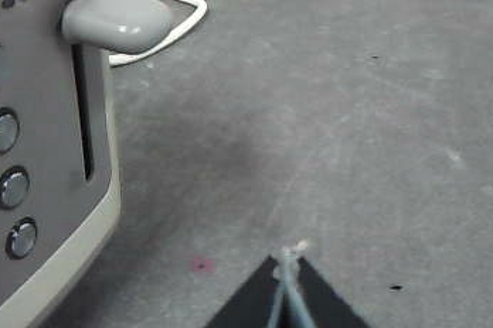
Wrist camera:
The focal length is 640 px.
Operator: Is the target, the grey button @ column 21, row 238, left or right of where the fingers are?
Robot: Left.
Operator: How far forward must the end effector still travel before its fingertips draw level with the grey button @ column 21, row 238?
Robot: I'd say 66 millimetres.
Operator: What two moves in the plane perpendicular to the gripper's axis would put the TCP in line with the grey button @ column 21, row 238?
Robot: It's 88 millimetres to the left and 30 millimetres down in the gripper's frame.
